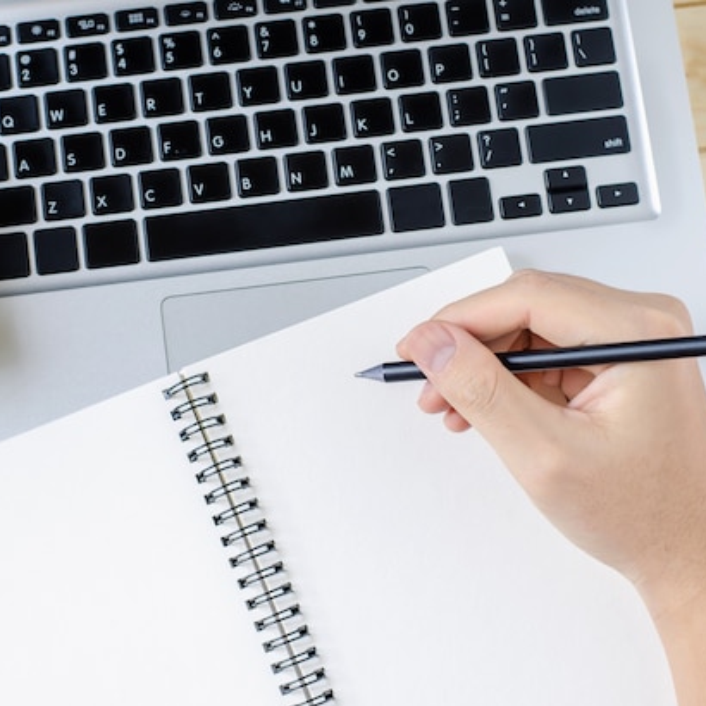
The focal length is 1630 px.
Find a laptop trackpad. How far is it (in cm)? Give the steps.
Location: (259, 312)
Edge pixels: (166, 336), (424, 267)
Apparent size = √((424 − 166)² + (336 − 267)²) = 267 px
True size ≈ 10.5 cm
Depth = focal length × true size ÷ apparent size = 1630 × 10.5 ÷ 267 = 64.1 cm
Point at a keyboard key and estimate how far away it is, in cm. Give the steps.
Location: (264, 226)
Edge pixels: (147, 240), (381, 210)
Apparent size = √((381 − 147)² + (240 − 210)²) = 236 px
True size ≈ 9.2 cm
Depth = focal length × true size ÷ apparent size = 1630 × 9.2 ÷ 236 = 63.5 cm
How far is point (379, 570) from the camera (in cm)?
61.0
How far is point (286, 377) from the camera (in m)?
0.619
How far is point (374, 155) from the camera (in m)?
0.640
